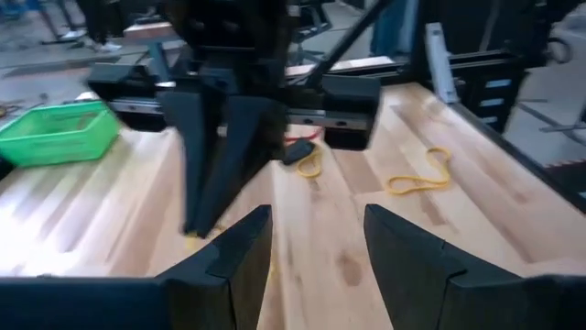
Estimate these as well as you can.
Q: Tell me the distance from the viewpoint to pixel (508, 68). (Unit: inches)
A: ~23.6 inches
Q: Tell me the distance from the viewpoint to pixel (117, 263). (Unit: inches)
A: ~11.9 inches
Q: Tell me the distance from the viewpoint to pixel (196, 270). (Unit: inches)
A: ~2.4 inches
